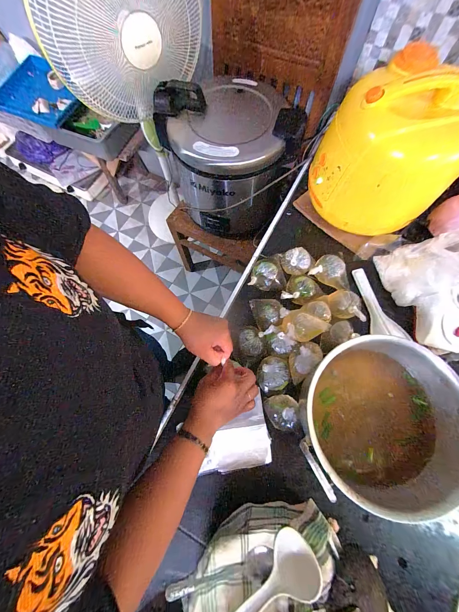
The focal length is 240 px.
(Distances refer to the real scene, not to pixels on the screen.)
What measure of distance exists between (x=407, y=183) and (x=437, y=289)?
0.726 ft

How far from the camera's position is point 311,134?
86.8cm

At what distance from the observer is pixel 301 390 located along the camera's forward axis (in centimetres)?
51.2

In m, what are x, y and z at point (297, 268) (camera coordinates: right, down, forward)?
(0.165, -0.091, 0.590)

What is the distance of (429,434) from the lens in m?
0.422

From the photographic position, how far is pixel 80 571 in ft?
0.536

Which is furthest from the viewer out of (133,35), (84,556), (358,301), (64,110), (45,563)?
(64,110)

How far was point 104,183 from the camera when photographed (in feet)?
5.316

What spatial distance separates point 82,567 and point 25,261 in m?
0.218

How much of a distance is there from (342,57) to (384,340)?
862 mm

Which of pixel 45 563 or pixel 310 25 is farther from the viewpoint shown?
pixel 310 25

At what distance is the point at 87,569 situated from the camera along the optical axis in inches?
6.71

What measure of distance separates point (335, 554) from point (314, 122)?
1.155 m

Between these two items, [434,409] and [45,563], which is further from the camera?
[434,409]

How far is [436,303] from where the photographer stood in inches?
20.20

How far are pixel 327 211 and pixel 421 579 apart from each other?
2.438 ft

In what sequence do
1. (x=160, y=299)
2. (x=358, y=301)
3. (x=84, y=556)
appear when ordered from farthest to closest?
(x=358, y=301) > (x=160, y=299) > (x=84, y=556)

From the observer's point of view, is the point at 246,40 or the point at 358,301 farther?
the point at 246,40

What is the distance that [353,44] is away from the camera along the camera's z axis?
0.704 metres

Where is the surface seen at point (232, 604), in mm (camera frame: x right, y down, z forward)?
(4, 442, 361)

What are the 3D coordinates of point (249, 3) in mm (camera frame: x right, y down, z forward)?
(55, -823, 664)

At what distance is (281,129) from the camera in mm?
705

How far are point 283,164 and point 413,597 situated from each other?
0.982m
